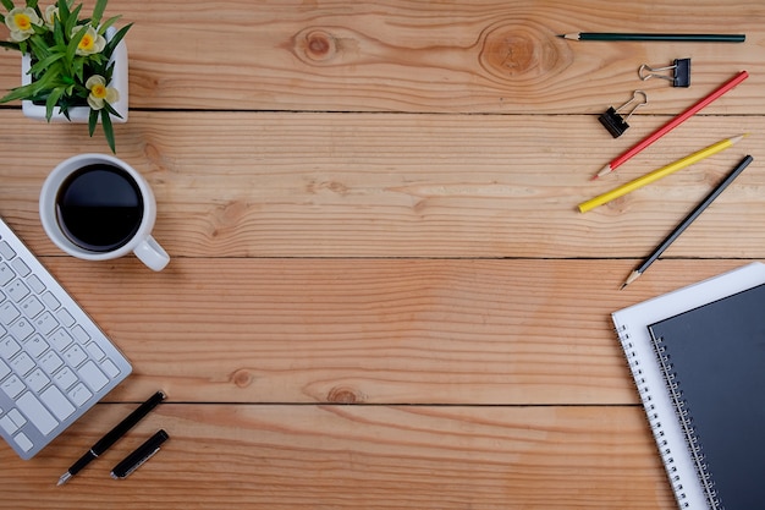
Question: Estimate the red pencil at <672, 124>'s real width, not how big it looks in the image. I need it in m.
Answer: 0.008

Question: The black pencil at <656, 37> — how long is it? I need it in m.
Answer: 0.171

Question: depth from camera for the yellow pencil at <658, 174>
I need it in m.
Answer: 0.897

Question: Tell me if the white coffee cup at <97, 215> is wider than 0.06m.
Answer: Yes.

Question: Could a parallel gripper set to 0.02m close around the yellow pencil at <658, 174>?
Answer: Yes.

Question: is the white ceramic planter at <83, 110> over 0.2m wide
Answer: No.

